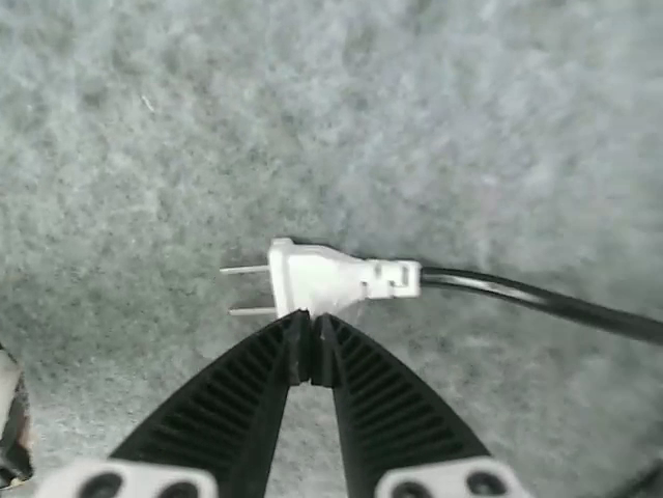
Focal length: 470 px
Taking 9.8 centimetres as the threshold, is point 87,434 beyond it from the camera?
Yes.
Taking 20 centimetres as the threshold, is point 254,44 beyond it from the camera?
No.
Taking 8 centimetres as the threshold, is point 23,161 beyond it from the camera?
Yes.
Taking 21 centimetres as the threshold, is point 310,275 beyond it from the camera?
No.
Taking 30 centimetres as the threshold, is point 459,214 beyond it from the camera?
No.
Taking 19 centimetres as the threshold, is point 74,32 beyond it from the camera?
No.
